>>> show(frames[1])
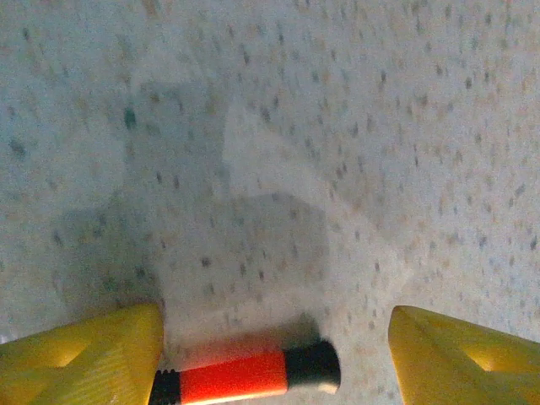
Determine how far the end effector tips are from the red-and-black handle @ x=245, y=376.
Around 0.8 inches to the red-and-black handle @ x=245, y=376.
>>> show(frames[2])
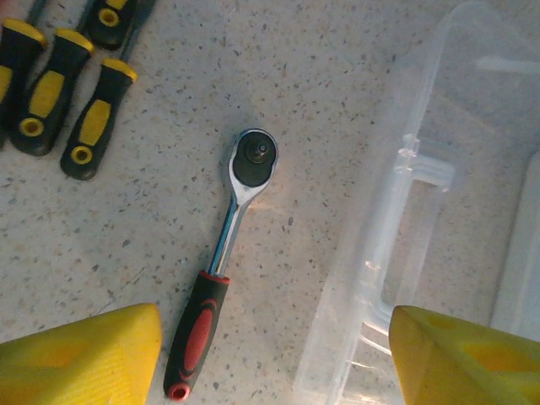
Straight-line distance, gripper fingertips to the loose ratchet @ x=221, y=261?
Approximately 3.5 inches.
